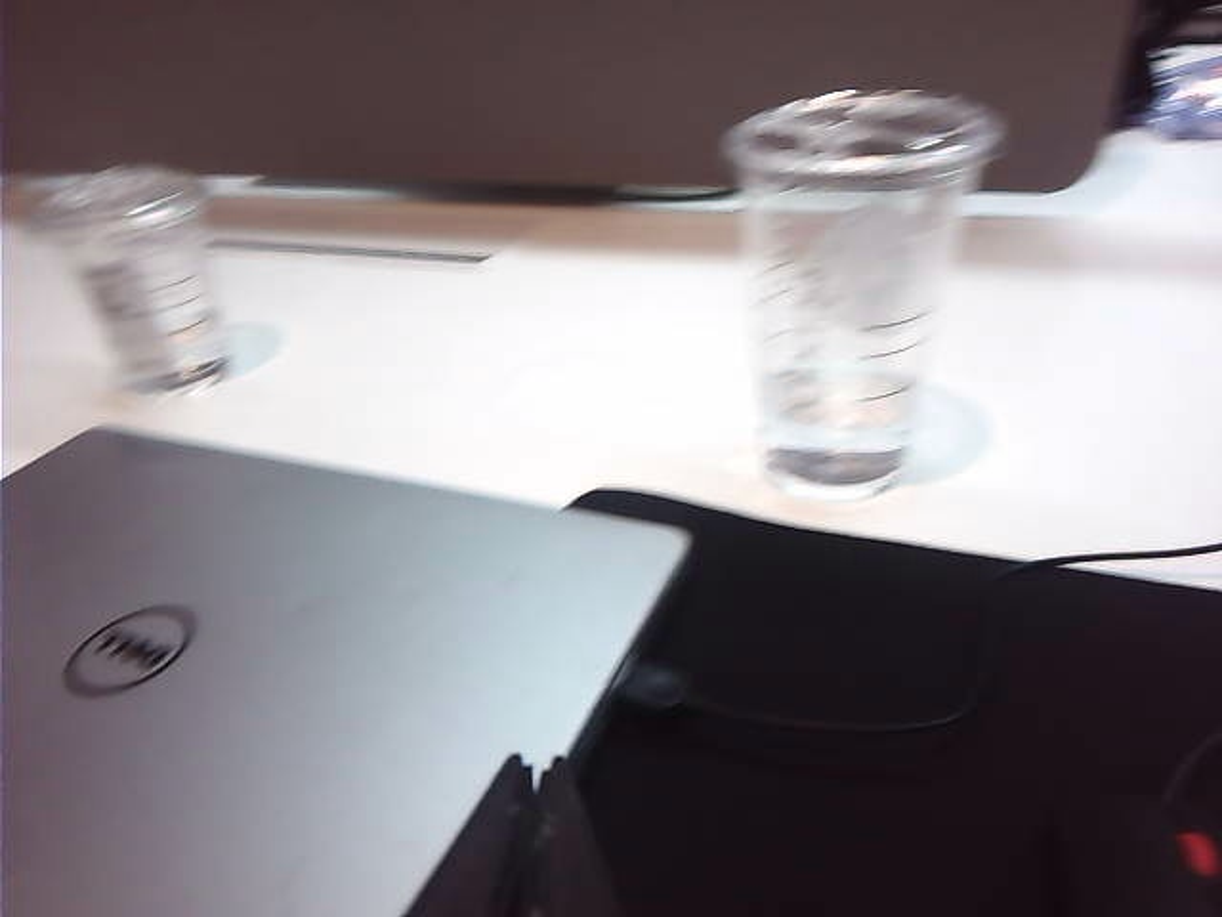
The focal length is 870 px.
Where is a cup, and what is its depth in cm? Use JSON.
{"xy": [854, 180], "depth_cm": 29.0}
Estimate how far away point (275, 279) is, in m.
0.68
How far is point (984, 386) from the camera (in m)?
0.45
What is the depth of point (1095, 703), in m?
0.27
